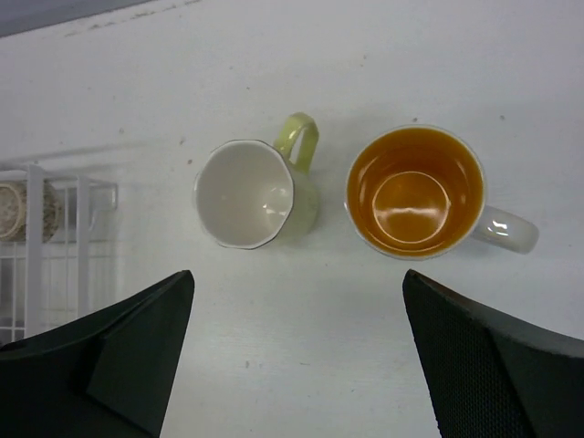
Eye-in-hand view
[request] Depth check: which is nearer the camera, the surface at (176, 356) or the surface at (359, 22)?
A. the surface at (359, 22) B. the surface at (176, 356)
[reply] B
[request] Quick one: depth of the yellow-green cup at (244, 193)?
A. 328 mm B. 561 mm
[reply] A
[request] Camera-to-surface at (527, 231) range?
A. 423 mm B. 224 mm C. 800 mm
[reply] B
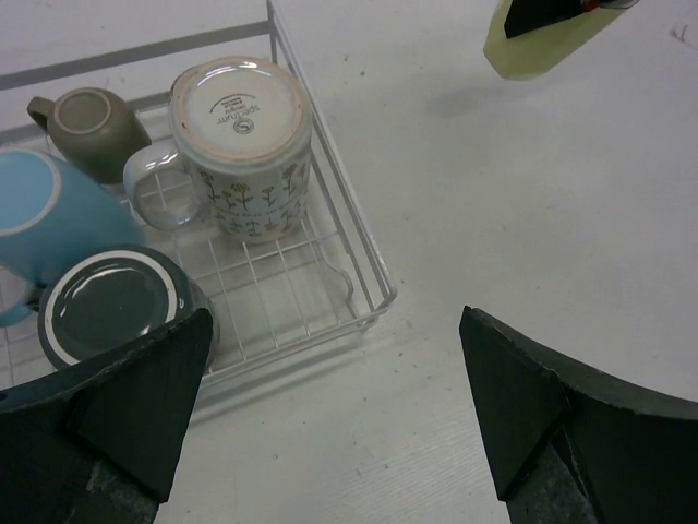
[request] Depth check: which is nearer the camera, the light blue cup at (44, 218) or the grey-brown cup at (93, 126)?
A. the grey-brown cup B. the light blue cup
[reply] B
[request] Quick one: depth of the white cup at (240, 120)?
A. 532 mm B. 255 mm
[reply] B
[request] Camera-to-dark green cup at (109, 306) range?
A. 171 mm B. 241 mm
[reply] B
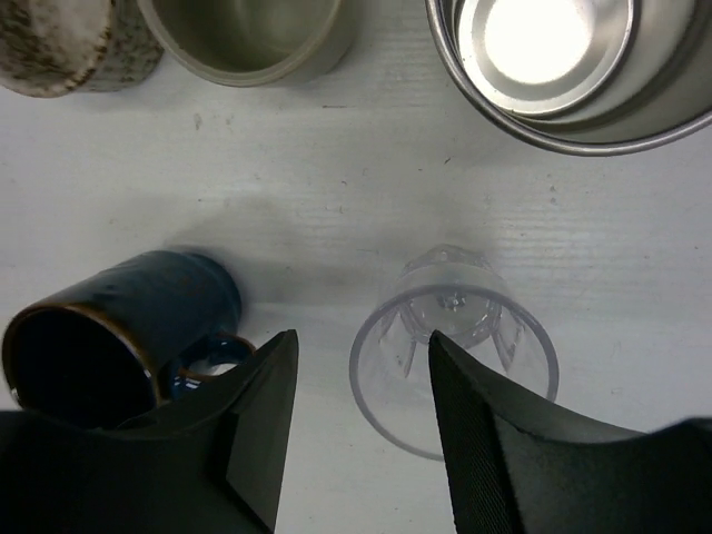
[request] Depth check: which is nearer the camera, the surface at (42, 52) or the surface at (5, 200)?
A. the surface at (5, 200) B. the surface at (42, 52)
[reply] B
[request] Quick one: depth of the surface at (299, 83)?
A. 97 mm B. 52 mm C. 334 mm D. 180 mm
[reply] D
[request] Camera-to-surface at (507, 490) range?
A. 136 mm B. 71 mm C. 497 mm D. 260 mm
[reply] B
